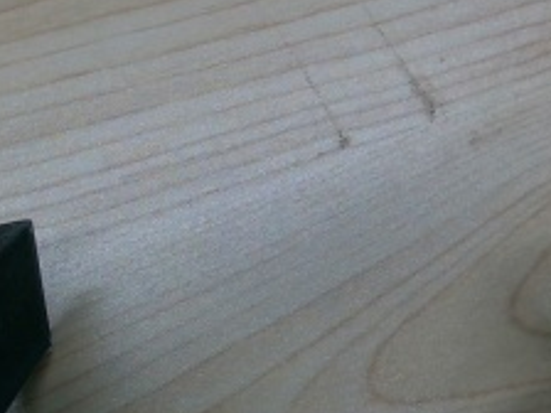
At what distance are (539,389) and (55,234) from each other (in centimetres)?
9.3

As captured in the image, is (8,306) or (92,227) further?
(92,227)

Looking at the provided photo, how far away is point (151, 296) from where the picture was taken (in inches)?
3.85

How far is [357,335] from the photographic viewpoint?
0.095m

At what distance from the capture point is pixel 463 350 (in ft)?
0.309

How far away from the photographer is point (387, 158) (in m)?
0.112

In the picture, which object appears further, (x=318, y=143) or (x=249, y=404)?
(x=318, y=143)

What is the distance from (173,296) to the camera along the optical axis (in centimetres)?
9.8

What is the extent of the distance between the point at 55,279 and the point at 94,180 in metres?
0.022

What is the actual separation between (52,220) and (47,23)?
0.053 m

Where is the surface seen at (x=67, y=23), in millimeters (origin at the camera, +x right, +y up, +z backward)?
(-50, 43, -128)

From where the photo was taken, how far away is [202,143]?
4.46 inches

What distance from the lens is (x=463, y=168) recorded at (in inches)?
4.39

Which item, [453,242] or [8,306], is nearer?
[8,306]

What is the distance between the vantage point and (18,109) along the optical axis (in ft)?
0.382

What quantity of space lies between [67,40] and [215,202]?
0.184 feet

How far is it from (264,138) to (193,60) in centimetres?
2.7

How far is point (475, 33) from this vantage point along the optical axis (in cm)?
12.9

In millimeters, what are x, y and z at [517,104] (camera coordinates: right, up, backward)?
(53, 22, -120)

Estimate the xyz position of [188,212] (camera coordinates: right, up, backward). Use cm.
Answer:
(-1.7, -0.1, -10.6)
